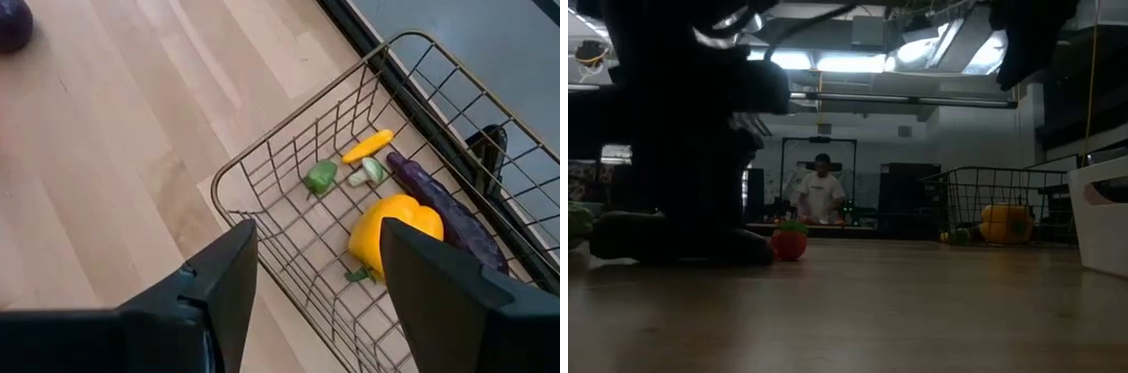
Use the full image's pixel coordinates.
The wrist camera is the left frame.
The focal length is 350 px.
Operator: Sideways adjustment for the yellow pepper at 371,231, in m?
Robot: Right by 0.068 m.
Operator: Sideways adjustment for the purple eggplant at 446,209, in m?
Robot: Right by 0.147 m.
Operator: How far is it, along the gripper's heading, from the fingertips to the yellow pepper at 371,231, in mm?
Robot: ~173 mm.
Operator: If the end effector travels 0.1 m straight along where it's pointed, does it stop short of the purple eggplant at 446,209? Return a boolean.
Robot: True
